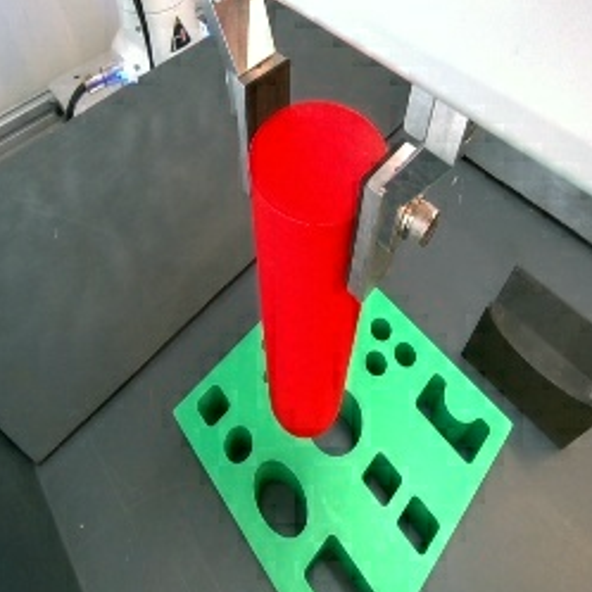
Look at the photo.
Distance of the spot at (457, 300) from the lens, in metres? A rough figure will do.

~0.48 m

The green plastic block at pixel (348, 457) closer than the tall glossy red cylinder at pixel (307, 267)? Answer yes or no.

no

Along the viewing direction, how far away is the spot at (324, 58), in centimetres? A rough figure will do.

~63 cm

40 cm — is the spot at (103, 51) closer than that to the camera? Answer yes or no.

no

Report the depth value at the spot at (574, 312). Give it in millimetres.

~428 mm

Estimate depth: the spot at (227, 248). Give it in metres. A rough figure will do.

~0.48 m

